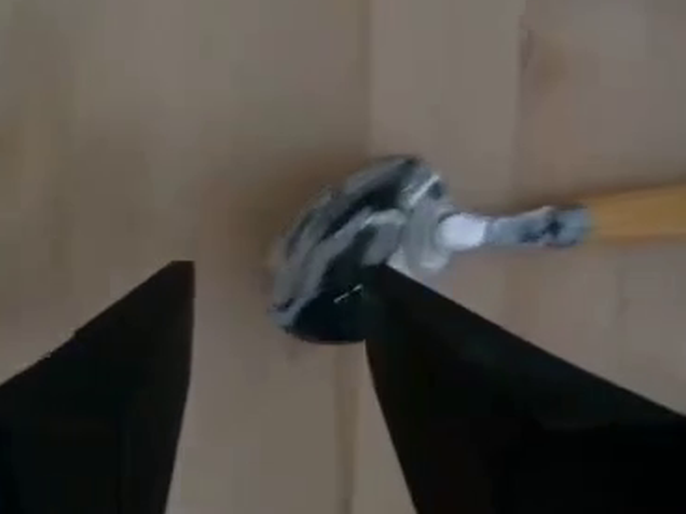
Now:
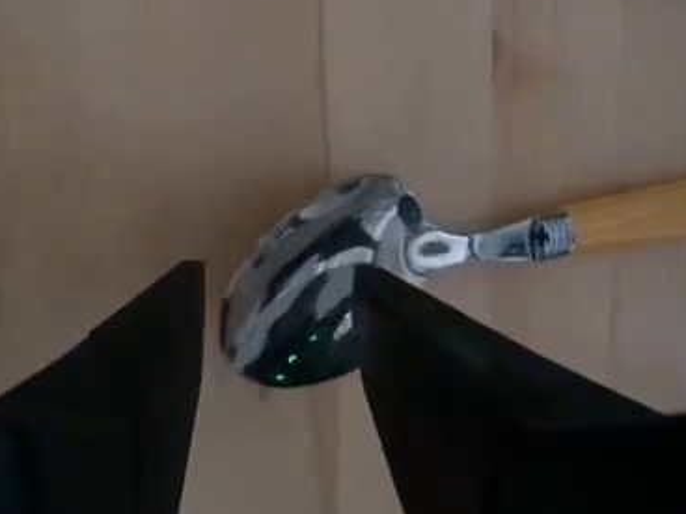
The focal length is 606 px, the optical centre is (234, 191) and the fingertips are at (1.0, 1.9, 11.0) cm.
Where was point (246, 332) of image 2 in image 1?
[287, 293]
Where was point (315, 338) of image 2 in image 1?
[346, 298]
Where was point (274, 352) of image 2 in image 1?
[311, 312]
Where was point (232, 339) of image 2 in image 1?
[275, 301]
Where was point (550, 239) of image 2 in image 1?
[564, 229]
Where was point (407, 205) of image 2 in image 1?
[434, 189]
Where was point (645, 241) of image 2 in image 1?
[653, 237]
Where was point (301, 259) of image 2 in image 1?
[337, 230]
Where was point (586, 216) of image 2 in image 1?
[598, 210]
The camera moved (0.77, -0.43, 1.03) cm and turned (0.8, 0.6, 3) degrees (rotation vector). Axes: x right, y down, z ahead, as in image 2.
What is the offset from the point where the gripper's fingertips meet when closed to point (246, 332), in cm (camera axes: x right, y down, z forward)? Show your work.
In image 1: (287, 293)
Lens distortion: small
With the camera's turn undone = (287, 293) rotated by (-0.8, -0.6, -3) degrees = (286, 299)
Parallax in x = 286 - 246 = 40 px
Pixels from centre = 286 - 234 = 52 px
Depth = (focal length * move right - pixels from centre * move ahead) / parallax = (606 * 0.77 - 52 * 1.03) / 40 = (466.62 - 53.56) / 40 = 413.06 / 40 = 10.3 cm
Right of the camera = (x - centre x) * depth / focal length = (246 - 234) * 10.3 / 606 = 0.2 cm
Down from the camera = (y - centre y) * depth / focal length = (332 - 191) * 10.3 / 606 = 2.4 cm
From the fingertips = (right, down, depth) - fingertips = (0.2, 2.4, 10.3) - (1.0, 1.9, 11.0) = (-0.8, 0.5, -0.7) cm
Would the fingertips close on that exact spot? yes
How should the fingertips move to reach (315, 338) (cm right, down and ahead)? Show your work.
In image 1: (346, 298)
Lens distortion: small
With the camera's turn undone = (346, 298) rotated by (-0.8, -0.6, -3) degrees = (345, 301)
Parallax in y = 301 - 338 = -37 px
Pixels from centre = 301 - 191 = 110 px
Depth = (focal length * move down - pixels from centre * move ahead) / parallax = (606 * (-0.43) - 110 * 1.03) / (-37) = (-260.58 - 113.3) / (-37) = -373.88 / (-37) = 10.1 cm
Right of the camera = (x - centre x) * depth / focal length = (315 - 234) * 10.1 / 606 = 1.4 cm
Down from the camera = (y - centre y) * depth / focal length = (338 - 191) * 10.1 / 606 = 2.5 cm
From the fingertips = (right, down, depth) - fingertips = (1.4, 2.5, 10.1) - (1.0, 1.9, 11.0) = (0.4, 0.6, -0.9) cm
Would the fingertips close on that exact spot? yes
